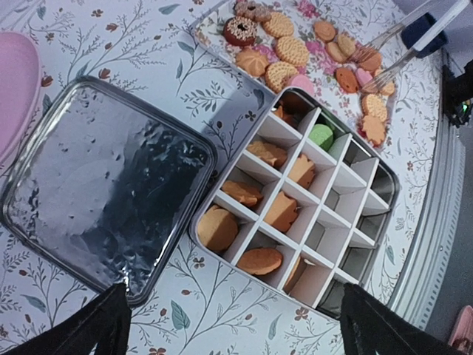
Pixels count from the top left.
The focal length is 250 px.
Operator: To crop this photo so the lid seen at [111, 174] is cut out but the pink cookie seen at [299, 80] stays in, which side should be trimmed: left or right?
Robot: Left.
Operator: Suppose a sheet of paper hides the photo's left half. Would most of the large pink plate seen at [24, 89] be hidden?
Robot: Yes.
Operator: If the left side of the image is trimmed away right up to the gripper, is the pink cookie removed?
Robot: No.
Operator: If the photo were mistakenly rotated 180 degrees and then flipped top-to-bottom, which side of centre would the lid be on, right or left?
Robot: Right.
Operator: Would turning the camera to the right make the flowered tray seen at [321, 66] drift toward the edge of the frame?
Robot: No.
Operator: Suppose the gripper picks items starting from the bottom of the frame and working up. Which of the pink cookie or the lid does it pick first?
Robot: The lid.
